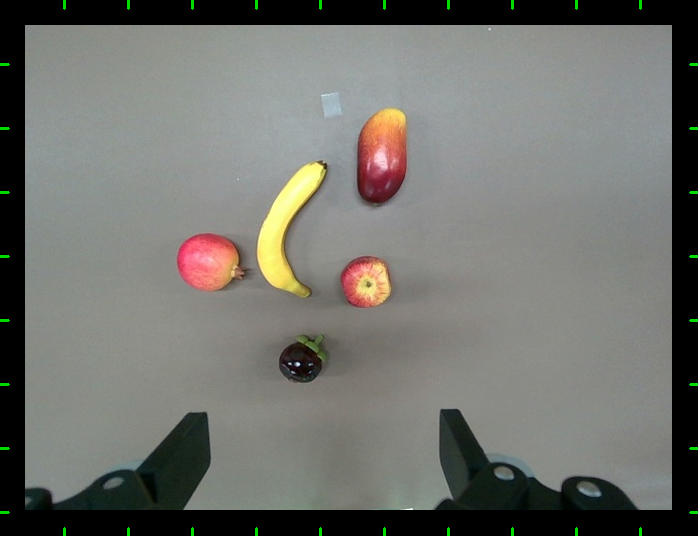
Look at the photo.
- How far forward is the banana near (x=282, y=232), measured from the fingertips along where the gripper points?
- The forward distance from the fingertips along the tool axis to the banana near (x=282, y=232) is 37.2 centimeters.
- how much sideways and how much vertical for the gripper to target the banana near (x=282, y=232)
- The sideways and vertical offset from the gripper's axis to the banana near (x=282, y=232) is 8.2 centimeters left and 8.3 centimeters up.
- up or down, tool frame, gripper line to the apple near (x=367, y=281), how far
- The end-effector-frame vertical offset from the gripper line to the apple near (x=367, y=281) comes out to 1.9 centimeters up.
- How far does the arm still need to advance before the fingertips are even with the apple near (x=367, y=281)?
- Only counting the approach direction, the apple near (x=367, y=281) is forward of the fingertip plane by 35.3 centimeters.
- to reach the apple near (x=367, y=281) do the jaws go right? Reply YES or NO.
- YES.
